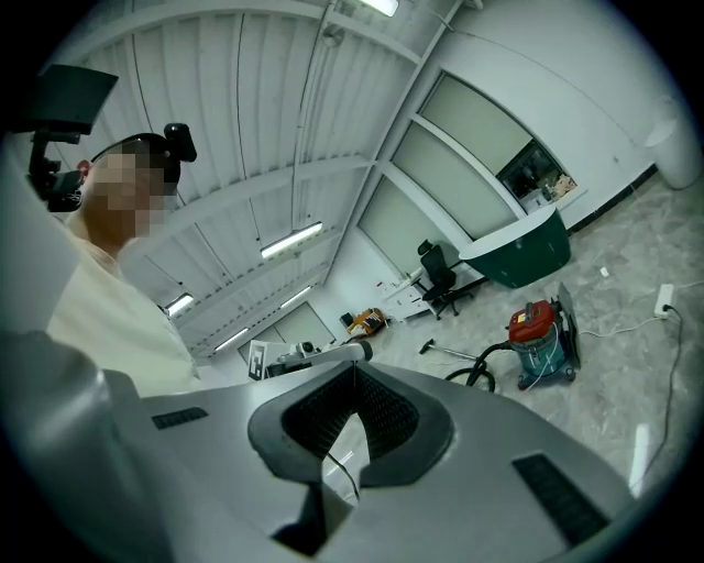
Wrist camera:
Give me the range from the camera to the point at (411, 134).
1.97 m
What's the camera's distance to the point at (314, 327)?
5.11 m
State how much farther from the camera the point at (371, 152) is than the point at (230, 180).
0.93 m
